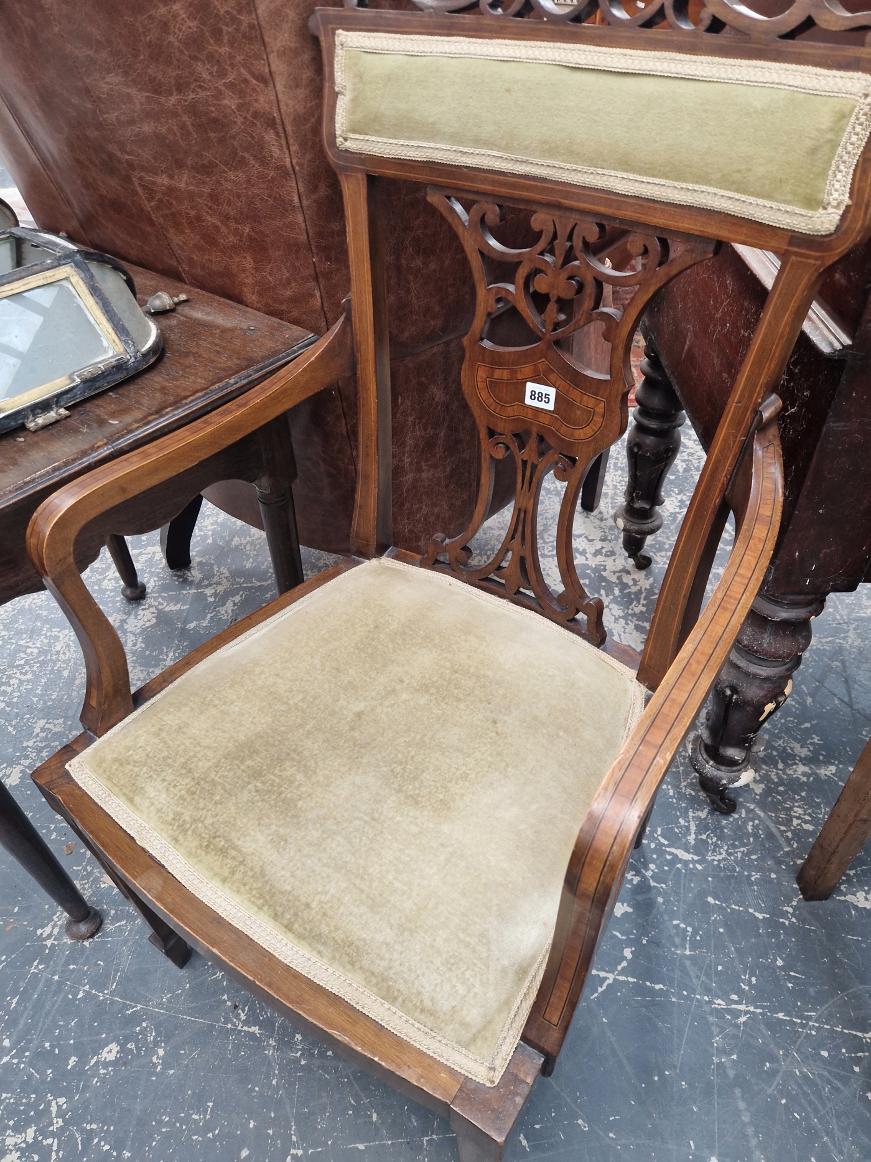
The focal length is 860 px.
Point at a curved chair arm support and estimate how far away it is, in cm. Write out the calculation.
Pixel: (654, 750)
Edges: (529, 1042), (775, 396)
Span in pixels = sqrt((775 - 529)^2 + (1042 - 396)^2) = 691 px
True span: about 51.4 cm
Depth = focal length * true span / span in pixels = 860 * 51.4 / 691 = 64.0 cm
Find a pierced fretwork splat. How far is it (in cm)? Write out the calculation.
Pixel: (547, 375)
Edges: (522, 602), (565, 215)
Span in pixels = sqrt((565 - 522)^2 + (602 - 215)^2) = 389 px
True span: about 40.5 cm
Depth = focal length * true span / span in pixels = 860 * 40.5 / 389 = 89.5 cm
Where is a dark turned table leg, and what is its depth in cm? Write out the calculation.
Pixel: (649, 457)
Edges: (636, 564), (654, 348)
Span in pixels = sqrt((654 - 636)^2 + (564 - 348)^2) = 217 px
True span: about 37.4 cm
Depth = focal length * true span / span in pixels = 860 * 37.4 / 217 = 148.2 cm
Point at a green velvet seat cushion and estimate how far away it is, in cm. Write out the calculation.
Pixel: (381, 796)
Edges: (130, 717), (567, 852)
Span in pixels = sqrt((567 - 130)^2 + (852 - 717)^2) = 457 px
True span: about 43.1 cm
Depth = focal length * true span / span in pixels = 860 * 43.1 / 457 = 81.1 cm
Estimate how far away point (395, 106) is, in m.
0.83
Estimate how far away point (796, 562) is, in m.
0.92
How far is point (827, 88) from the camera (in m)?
0.63
